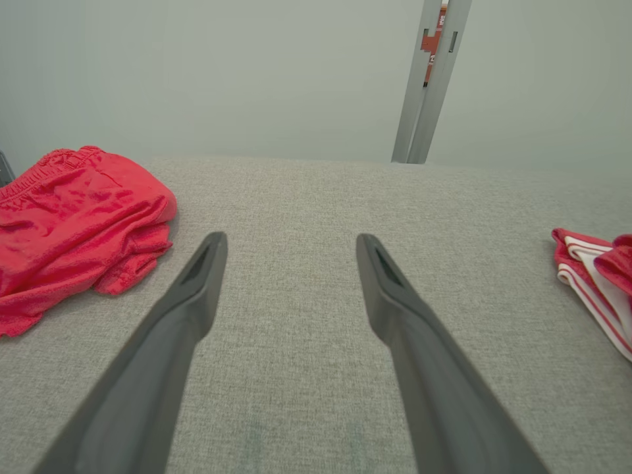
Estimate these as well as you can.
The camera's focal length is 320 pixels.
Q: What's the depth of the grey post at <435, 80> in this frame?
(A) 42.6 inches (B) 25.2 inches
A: (B) 25.2 inches
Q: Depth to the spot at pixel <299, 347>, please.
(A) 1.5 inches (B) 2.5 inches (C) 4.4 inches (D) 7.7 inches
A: (D) 7.7 inches
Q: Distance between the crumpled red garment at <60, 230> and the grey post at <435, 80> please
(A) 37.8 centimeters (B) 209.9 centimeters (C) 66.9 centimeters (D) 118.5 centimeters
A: (C) 66.9 centimeters
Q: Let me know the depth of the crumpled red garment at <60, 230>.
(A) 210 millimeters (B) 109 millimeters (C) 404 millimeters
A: (A) 210 millimeters
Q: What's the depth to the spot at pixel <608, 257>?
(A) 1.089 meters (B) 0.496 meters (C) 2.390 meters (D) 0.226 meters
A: (D) 0.226 meters
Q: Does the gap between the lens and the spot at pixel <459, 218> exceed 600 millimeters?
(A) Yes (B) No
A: (B) No
